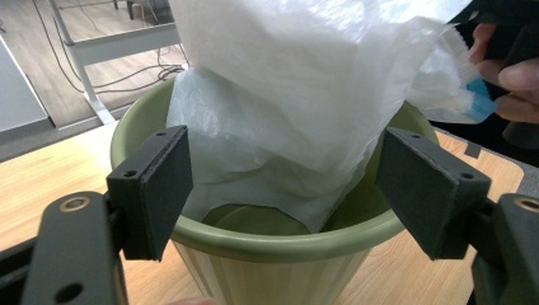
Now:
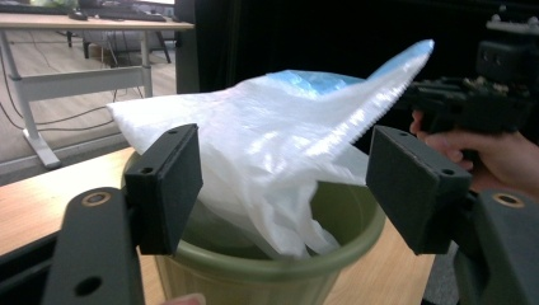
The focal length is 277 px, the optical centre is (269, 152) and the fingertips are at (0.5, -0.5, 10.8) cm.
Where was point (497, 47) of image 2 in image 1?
out of view
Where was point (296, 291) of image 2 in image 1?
[314, 270]
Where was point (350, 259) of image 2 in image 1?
[380, 238]
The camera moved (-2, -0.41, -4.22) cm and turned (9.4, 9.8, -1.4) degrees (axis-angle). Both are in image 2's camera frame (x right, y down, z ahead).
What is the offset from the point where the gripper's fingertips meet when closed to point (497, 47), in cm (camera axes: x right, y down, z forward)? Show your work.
In image 1: out of view, so can't triangulate
Depth by eye ≈ 22.9 cm
Right of the camera ≈ 19.1 cm
Down from the camera ≈ -8.8 cm
From the fingertips = (right, down, depth) - fingertips = (19.1, -8.8, 22.9) - (0.5, -0.5, 10.8) = (18.6, -8.3, 12.1) cm
Is that point where the fingertips would close? no
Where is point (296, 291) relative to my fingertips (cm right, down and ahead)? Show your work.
In image 1: (314, 270)
Lens distortion: small
Without the rotation = (314, 270) rotated by (-9.4, -9.8, 1.4) degrees = (264, 327)
Shift in y = 327 - 291 = 36 px
Pixels from centre = 327 - 152 = 175 px
Depth = (focal length · move down - pixels from centre · move ahead) / shift = (277 · (-0.41) - 175 · (-4.22)) / 36 = (-113.57 - (-738.5)) / 36 = 624.93 / 36 = 17.4 cm
Right of the camera = (x - centre x) · depth / focal length = (296 - 269) · 17.4 / 277 = 1.7 cm
Down from the camera = (y - centre y) · depth / focal length = (291 - 152) · 17.4 / 277 = 8.7 cm
From the fingertips = (right, down, depth) - fingertips = (1.7, 8.7, 17.4) - (0.5, -0.5, 10.8) = (1.2, 9.2, 6.6) cm
Is that point where the fingertips would close? no
